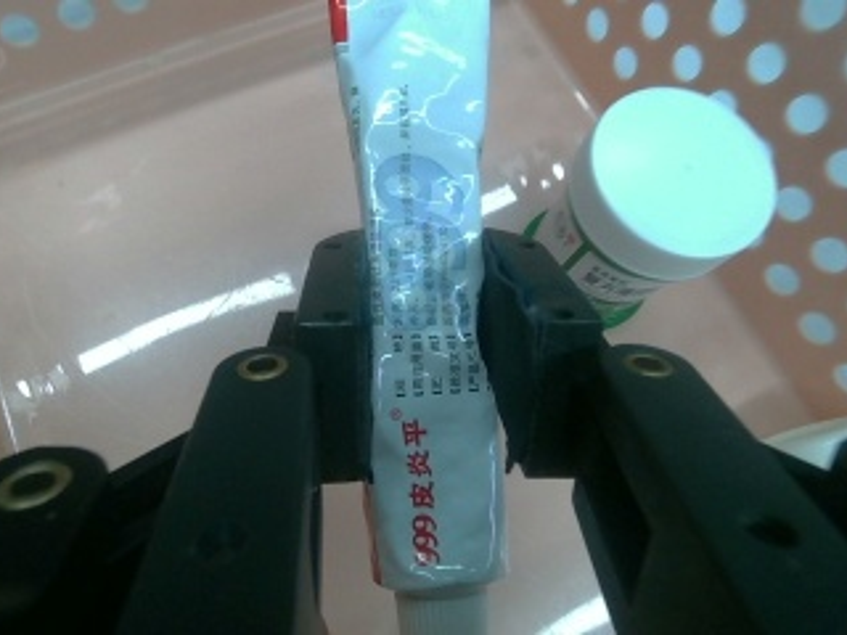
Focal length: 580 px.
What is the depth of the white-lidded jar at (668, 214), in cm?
11.6
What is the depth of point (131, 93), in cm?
16.9
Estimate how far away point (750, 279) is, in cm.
15.9
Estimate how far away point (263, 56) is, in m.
0.18
